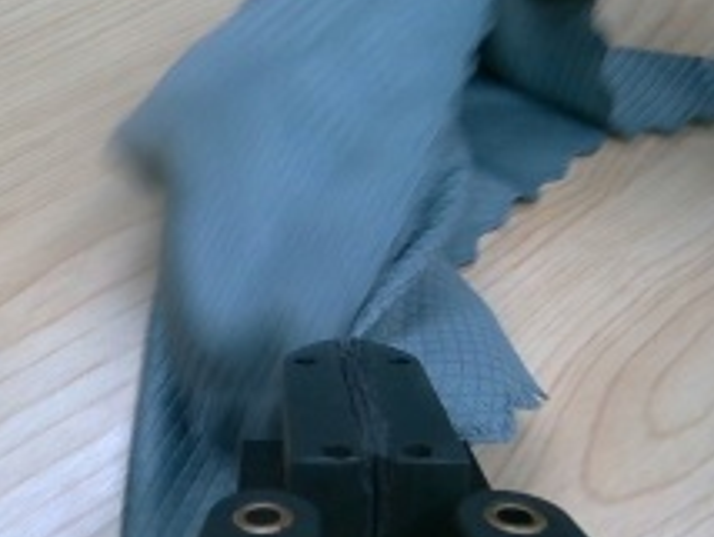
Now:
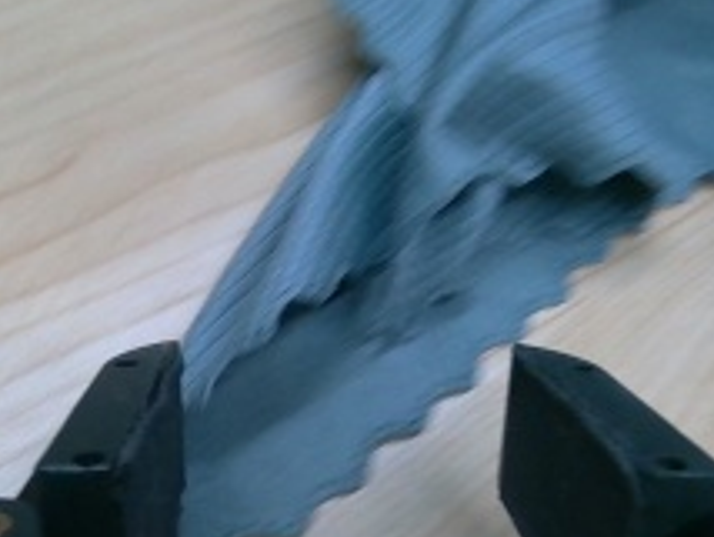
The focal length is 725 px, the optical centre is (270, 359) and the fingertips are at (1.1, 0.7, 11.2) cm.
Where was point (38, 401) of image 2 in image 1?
out of view
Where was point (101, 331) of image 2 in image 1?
[22, 404]
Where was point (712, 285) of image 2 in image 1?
[550, 317]
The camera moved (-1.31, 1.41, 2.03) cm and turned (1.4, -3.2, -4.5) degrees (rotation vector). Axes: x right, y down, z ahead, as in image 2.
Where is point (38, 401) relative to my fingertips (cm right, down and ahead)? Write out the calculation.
In image 1: out of view, so can't triangulate
Depth ≈ 12.0 cm
Right of the camera = (x - centre x) · depth / focal length = (38 - 270) · 12.0 / 725 = -3.8 cm
Down from the camera = (y - centre y) · depth / focal length = (401 - 359) · 12.0 / 725 = 0.7 cm
From the fingertips = (right, down, depth) - fingertips = (-3.8, 0.7, 12.0) - (1.1, 0.7, 11.2) = (-4.9, 0.0, 0.8) cm
Between the fingers? maybe
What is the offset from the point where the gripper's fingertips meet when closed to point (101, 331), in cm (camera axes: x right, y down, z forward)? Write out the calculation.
In image 1: (22, 404)
Lens distortion: small
Corrected for the turn = (22, 404) rotated by (-1.4, 3.2, 4.5) degrees = (63, 403)
Shift in y = 403 - 331 = 72 px
Pixels from centre = 403 - 359 = 44 px
Depth = (focal length · move down - pixels from centre · move ahead) / shift = (725 · 1.41 - 44 · 2.03) / 72 = (1022.25 - 89.32) / 72 = 932.93 / 72 = 13.0 cm
Right of the camera = (x - centre x) · depth / focal length = (101 - 270) · 13.0 / 725 = -3.0 cm
Down from the camera = (y - centre y) · depth / focal length = (331 - 359) · 13.0 / 725 = -0.5 cm
From the fingertips = (right, down, depth) - fingertips = (-3.0, -0.5, 13.0) - (1.1, 0.7, 11.2) = (-4.1, -1.2, 1.8) cm
Between the fingers? no
